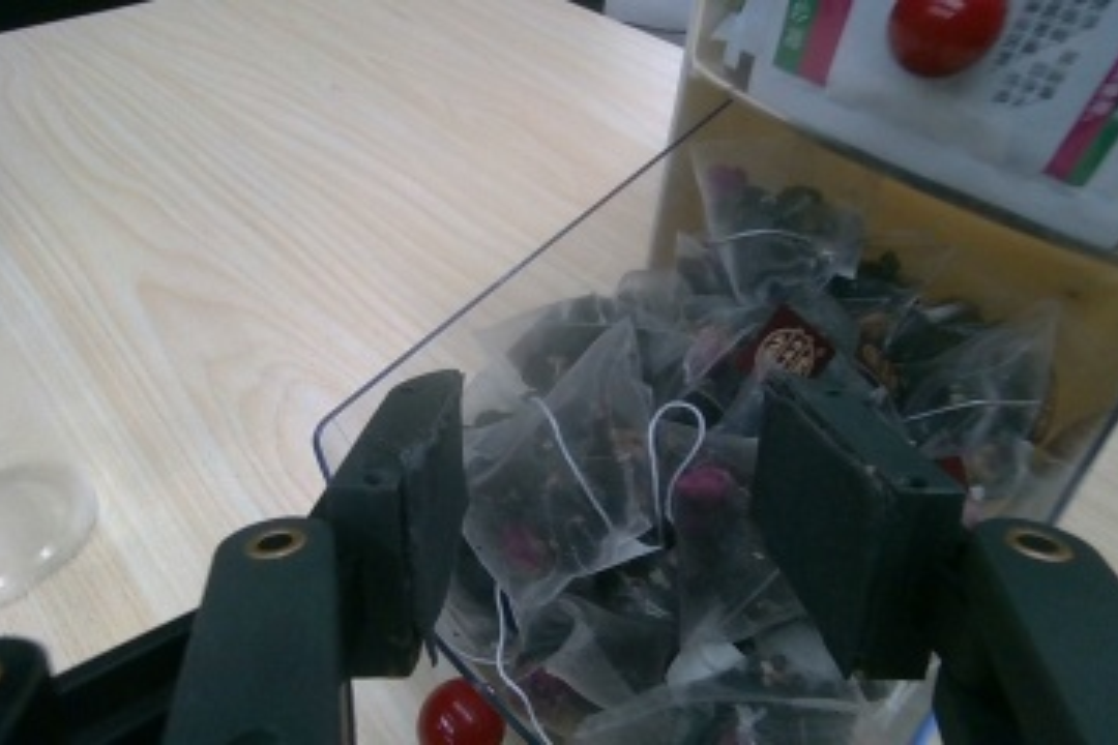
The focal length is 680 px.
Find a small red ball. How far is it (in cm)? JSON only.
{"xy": [458, 715], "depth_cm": 13.0}
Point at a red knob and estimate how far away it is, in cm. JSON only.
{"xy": [942, 35], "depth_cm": 11.0}
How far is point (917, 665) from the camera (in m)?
0.074
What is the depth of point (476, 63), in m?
0.403
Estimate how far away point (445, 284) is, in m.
0.270
